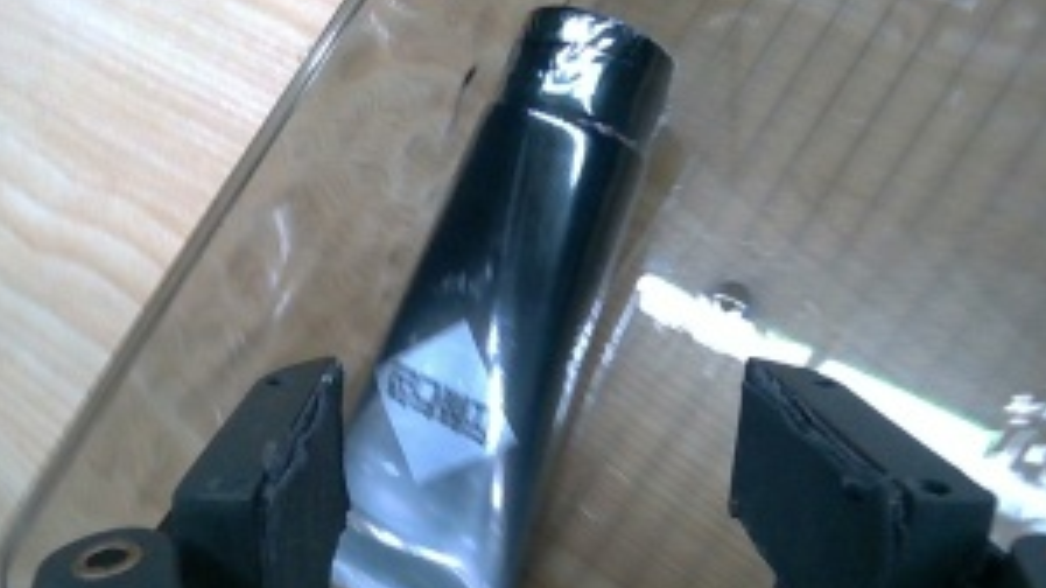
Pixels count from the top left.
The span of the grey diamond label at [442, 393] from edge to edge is 0.027 m.
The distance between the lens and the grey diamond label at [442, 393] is 0.170 m.
